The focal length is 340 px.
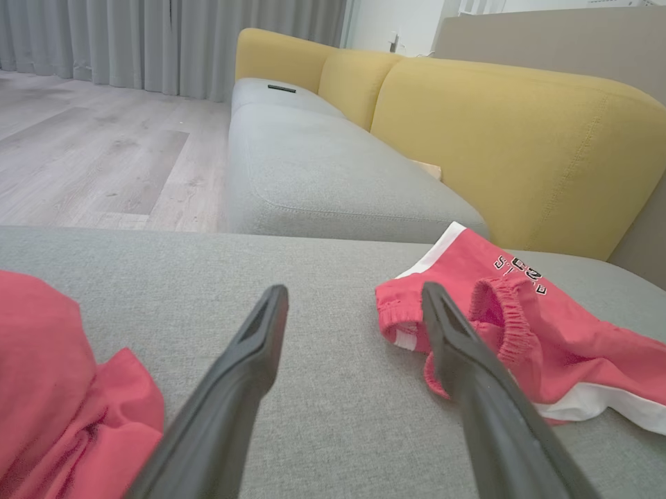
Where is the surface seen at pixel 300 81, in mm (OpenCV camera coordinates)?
(-243, -1283, 2648)

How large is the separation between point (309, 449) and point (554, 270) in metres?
0.468

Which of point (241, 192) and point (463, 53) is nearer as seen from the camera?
point (241, 192)

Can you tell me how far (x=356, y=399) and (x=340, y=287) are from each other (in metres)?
0.128

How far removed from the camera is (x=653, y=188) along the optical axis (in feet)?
2.371

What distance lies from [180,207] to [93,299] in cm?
108.5

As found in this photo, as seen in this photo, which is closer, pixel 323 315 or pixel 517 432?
pixel 517 432

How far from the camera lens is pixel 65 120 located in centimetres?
194.6

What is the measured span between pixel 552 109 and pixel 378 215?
1.465 feet

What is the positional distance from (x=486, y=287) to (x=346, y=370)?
0.371 ft

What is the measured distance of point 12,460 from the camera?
0.119 m

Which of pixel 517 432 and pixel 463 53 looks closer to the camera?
pixel 517 432

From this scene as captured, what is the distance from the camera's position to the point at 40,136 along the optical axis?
164.8 cm

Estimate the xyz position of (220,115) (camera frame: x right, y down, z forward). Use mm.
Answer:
(-907, -1091, 2846)

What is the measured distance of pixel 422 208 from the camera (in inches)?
28.15

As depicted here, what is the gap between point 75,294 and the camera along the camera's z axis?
10.55 inches

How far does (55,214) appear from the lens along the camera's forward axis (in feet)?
3.507

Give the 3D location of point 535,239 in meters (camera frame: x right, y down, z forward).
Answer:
(0.457, -0.023, 0.738)

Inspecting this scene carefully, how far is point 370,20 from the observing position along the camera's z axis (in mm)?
2612

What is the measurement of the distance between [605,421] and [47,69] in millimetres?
4164

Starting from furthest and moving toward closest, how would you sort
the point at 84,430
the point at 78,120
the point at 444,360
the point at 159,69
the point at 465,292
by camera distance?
the point at 159,69, the point at 78,120, the point at 465,292, the point at 84,430, the point at 444,360

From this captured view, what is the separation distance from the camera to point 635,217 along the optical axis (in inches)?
29.84

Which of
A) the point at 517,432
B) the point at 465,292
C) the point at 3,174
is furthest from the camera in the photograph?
the point at 3,174
